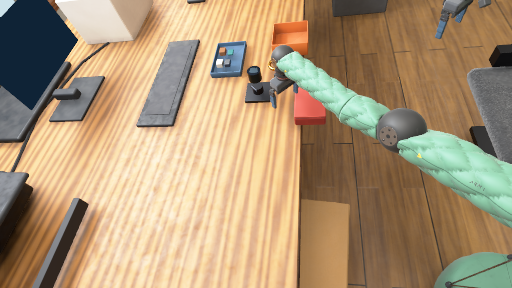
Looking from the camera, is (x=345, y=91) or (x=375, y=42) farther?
(x=375, y=42)

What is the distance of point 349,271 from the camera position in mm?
1627

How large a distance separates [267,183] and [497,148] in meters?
1.035

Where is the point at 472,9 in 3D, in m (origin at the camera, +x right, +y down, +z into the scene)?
(1.881, -1.169, 2.610)

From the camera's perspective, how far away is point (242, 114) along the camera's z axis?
4.501ft

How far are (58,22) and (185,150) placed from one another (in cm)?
93.3

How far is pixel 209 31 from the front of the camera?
178.2cm

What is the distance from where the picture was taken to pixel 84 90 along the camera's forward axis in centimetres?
164.4

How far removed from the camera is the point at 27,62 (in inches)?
52.04

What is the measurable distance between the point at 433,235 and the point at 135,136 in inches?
65.12

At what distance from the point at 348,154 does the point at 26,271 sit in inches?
70.20

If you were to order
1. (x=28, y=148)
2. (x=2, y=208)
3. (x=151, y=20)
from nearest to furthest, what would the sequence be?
(x=2, y=208) < (x=28, y=148) < (x=151, y=20)

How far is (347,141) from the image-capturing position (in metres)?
2.085

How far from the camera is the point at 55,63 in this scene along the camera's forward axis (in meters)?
1.464

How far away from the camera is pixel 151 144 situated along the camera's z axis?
53.77 inches

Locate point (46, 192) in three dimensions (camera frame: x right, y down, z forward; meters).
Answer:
(-0.918, 0.212, 1.316)

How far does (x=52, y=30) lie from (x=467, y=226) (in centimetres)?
237.6

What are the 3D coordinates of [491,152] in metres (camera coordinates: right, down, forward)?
(1.411, 0.051, 1.800)

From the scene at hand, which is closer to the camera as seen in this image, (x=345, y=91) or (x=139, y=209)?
(x=345, y=91)

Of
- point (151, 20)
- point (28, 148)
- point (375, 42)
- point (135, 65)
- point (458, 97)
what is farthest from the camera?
point (375, 42)

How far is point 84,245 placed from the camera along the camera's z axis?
114.1cm

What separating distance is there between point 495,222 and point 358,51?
1.589 meters

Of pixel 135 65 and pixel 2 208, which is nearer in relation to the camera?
pixel 2 208
